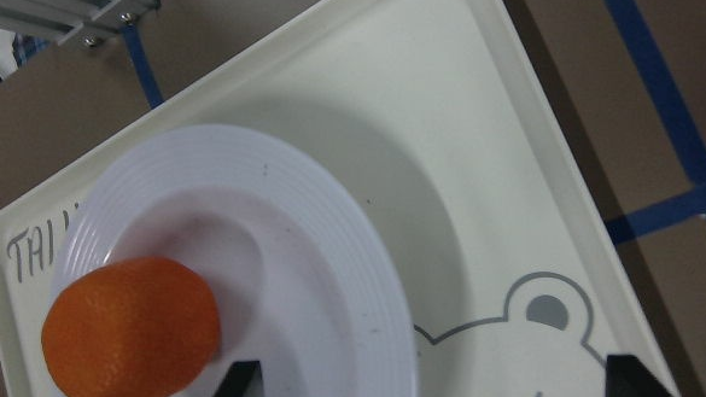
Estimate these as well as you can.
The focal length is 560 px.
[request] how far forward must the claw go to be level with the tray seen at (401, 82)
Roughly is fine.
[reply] 113 mm.
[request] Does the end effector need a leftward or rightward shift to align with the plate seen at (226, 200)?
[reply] Left.
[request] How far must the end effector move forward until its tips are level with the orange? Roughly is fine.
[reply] 80 mm.
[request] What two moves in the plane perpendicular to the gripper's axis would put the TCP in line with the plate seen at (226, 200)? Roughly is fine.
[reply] Left: 93 mm and up: 28 mm.
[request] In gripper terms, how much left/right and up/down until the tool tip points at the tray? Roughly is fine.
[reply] Left: 6 mm and up: 86 mm.
